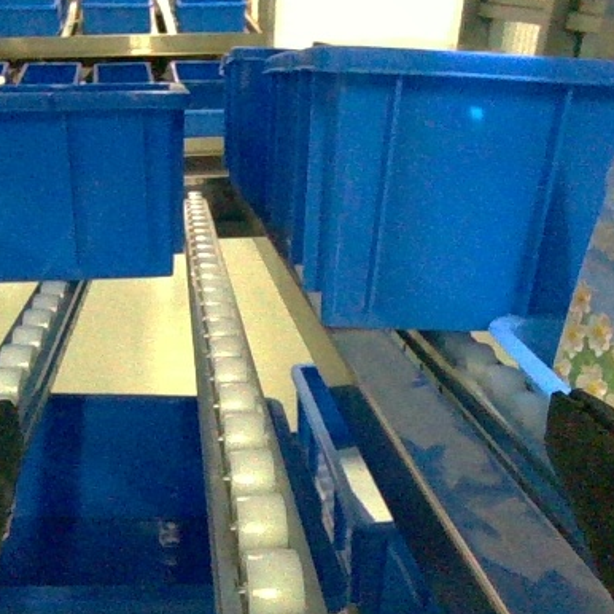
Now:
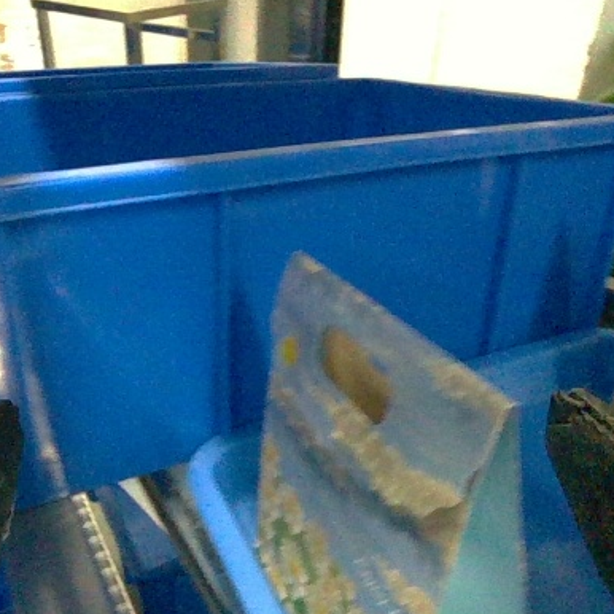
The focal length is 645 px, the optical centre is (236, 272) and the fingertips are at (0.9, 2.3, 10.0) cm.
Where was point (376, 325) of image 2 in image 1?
out of view
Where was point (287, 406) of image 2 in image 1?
[611, 244]
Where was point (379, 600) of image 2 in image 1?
out of view
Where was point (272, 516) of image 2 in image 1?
[574, 352]
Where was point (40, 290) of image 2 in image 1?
[412, 138]
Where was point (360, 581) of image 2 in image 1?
out of view
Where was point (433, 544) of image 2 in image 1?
out of view
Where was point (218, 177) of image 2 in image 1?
[567, 73]
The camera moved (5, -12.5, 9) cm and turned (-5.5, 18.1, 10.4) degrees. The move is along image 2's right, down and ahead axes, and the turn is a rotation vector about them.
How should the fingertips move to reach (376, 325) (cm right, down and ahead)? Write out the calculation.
In image 1: out of view, so can't triangulate
Estimated depth ≈ 20.7 cm
Right of the camera = (x - centre x) × depth / focal length = (376 - 236) × 20.7 / 645 = 4.5 cm
Down from the camera = (y - centre y) × depth / focal length = (325 - 272) × 20.7 / 645 = 1.7 cm
Offset = (right, down, depth) - fingertips = (4.5, 1.7, 20.7) - (0.9, 2.3, 10.0) = (3.6, -0.6, 10.7) cm
Would the fingertips close on that exact spot? no
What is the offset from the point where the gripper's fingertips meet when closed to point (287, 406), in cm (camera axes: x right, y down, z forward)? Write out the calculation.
In image 1: (611, 244)
Lens distortion: small
With the camera's turn undone = (611, 244) rotated by (5.5, -18.1, -10.4) degrees = (363, 145)
Parallax in y = 145 - 406 = -261 px
Pixels from centre = 145 - 272 = -127 px
Depth = (focal length × move down - pixels from centre × move ahead) / parallax = (645 × (-12.5) - (-127) × 9) / (-261) = (-8062.5 - (-1143)) / (-261) = -6919.5 / (-261) = 26.5 cm
Right of the camera = (x - centre x) × depth / focal length = (287 - 236) × 26.5 / 645 = 2.1 cm
Down from the camera = (y - centre y) × depth / focal length = (406 - 272) × 26.5 / 645 = 5.5 cm
Offset = (right, down, depth) - fingertips = (2.1, 5.5, 26.5) - (0.9, 2.3, 10.0) = (1.2, 3.2, 16.5) cm
Would the fingertips close on that exact spot? no
